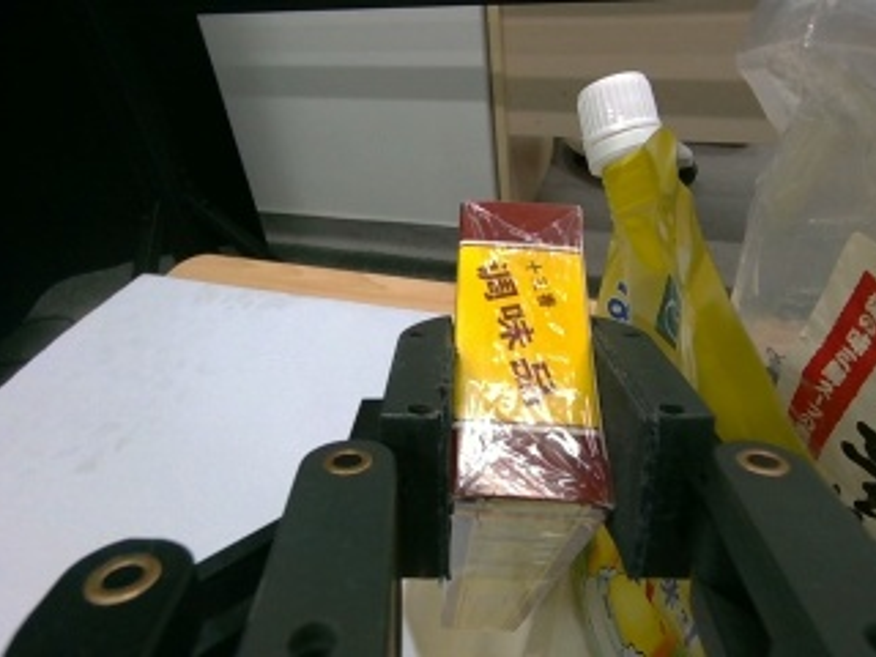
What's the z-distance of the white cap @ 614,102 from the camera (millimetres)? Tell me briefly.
147 mm from the camera.
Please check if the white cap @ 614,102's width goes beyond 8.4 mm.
yes
